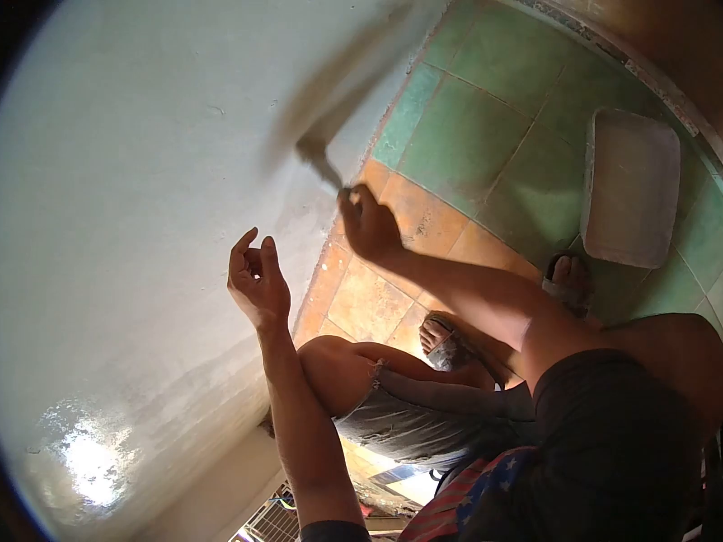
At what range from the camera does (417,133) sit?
52.3 centimetres

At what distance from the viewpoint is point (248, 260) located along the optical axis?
0.384m

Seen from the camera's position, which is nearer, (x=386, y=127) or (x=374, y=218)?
(x=374, y=218)

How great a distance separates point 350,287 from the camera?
779mm

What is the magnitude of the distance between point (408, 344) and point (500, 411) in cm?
37.3

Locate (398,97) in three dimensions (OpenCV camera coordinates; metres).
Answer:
(0.070, -0.369, 0.504)

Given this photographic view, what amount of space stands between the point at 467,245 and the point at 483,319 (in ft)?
0.910

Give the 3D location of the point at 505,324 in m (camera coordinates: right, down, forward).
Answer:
(0.174, 0.065, 0.302)

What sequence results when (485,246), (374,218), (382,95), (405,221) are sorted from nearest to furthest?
(374,218)
(382,95)
(485,246)
(405,221)

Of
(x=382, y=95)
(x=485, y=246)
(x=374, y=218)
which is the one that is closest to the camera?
(x=374, y=218)

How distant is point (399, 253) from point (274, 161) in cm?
23.5

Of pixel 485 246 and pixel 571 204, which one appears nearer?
pixel 571 204

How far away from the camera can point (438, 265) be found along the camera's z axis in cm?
36.0

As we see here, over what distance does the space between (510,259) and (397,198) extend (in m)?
0.282

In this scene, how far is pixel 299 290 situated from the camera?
0.817 meters

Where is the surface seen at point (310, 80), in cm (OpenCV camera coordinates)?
(-7.7, -26.3, 31.5)

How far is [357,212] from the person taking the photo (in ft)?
1.349

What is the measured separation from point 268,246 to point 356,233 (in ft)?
0.430

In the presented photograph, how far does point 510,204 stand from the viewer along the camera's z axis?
0.480 metres

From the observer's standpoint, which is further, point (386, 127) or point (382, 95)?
point (386, 127)

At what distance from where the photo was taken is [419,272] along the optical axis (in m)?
0.384

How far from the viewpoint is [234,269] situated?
1.153 feet

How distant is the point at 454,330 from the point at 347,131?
19.53 inches
